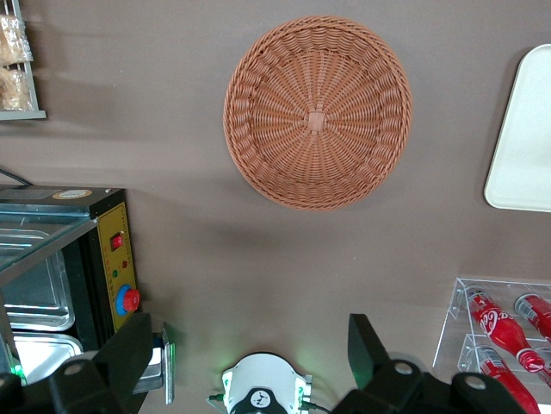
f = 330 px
In terms of distance to the camera, which is greater: the spot at pixel (464, 35) or the spot at pixel (488, 380)?
A) the spot at pixel (464, 35) B) the spot at pixel (488, 380)
A
depth from camera for the spot at pixel (347, 148)
A) 0.32 m B) 0.18 m C) 0.58 m D) 1.03 m
C
Which is the more faraway one, the spot at pixel (190, 341) or the spot at pixel (507, 40)?
A) the spot at pixel (190, 341) B) the spot at pixel (507, 40)
A
Distance of the spot at pixel (57, 110) from the lens?
A) 1.15 m B) 0.30 m C) 0.59 m
C
Report the depth value at the spot at pixel (220, 300).
A) 0.70 m B) 1.48 m
A
Compute the norm of the vector from the spot at pixel (488, 380) to the spot at pixel (347, 148).
A) 0.35 m B) 0.51 m
B
